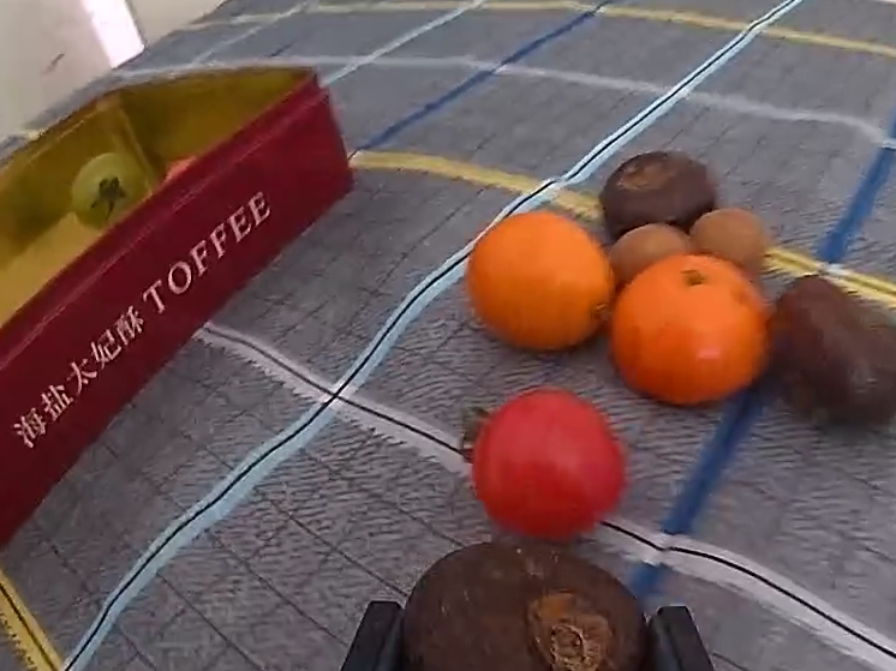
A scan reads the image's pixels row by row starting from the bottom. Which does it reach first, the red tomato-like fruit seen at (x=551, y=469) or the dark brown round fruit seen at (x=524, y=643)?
the dark brown round fruit
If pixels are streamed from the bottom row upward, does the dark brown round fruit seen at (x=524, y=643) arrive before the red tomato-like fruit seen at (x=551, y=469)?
yes
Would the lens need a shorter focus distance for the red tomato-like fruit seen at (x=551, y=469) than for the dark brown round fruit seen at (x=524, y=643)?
no
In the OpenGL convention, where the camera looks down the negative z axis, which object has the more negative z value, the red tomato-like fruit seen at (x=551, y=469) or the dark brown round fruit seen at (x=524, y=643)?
the red tomato-like fruit
